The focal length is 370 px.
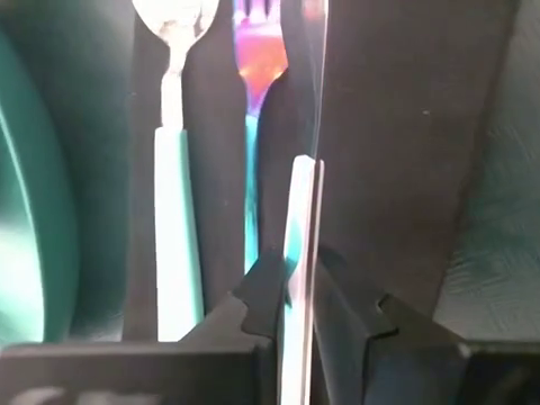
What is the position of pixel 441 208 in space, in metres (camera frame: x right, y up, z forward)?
(0.045, -0.002, 0.096)

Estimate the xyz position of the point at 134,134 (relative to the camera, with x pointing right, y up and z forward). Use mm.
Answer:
(-56, 28, 150)

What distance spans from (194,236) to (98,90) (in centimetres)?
7.8

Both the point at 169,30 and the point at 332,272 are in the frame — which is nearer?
the point at 332,272

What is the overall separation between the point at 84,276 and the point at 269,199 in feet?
0.41

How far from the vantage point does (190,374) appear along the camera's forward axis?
34 millimetres

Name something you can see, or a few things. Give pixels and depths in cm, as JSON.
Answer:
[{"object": "knife", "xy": [297, 270], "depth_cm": 10.6}]

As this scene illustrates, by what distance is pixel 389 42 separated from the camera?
0.09 m

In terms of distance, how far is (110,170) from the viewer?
0.16m

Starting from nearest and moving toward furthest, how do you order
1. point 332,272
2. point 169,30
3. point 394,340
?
point 394,340 < point 332,272 < point 169,30

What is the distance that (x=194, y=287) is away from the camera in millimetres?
143

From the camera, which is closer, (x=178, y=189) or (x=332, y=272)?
(x=332, y=272)

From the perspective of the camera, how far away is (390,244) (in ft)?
0.34

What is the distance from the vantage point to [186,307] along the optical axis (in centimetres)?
14.5

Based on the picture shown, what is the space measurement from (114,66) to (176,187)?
0.06 m

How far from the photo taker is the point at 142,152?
15.0 centimetres

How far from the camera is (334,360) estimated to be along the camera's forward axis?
0.08m

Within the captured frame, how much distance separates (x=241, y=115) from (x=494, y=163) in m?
0.07
